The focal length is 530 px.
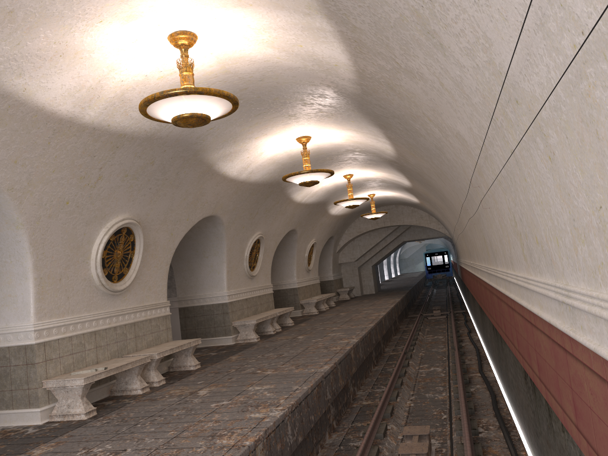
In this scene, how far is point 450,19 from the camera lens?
104 inches

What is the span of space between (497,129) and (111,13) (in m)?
3.61

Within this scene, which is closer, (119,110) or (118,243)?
(119,110)

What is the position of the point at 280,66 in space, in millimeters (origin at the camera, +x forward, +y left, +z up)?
(6335, 282, 1947)

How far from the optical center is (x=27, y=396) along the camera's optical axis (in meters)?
6.49

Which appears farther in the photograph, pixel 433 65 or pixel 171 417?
pixel 171 417

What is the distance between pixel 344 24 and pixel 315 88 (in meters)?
2.72

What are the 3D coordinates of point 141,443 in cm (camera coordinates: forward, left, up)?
(510, 158, -208)

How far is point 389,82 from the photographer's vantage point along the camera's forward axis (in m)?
5.28

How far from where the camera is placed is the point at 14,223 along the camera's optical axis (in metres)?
6.21

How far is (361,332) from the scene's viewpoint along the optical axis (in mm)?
11496

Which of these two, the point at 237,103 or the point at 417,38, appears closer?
the point at 417,38

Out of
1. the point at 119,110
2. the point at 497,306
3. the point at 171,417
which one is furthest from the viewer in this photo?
the point at 497,306

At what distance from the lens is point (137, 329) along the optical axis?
8.65m

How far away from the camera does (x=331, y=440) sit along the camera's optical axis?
302 inches

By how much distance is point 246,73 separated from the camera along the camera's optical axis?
6.61 metres

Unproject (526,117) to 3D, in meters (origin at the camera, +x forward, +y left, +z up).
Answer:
(2.37, -1.00, 0.50)

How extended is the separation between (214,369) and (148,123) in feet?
14.2

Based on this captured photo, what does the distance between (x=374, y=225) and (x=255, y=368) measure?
53.1 ft

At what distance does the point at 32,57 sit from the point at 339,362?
611 cm

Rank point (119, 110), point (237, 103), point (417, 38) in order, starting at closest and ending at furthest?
point (417, 38) → point (237, 103) → point (119, 110)

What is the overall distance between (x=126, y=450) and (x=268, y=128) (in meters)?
5.73

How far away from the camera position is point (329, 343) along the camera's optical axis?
1043 centimetres
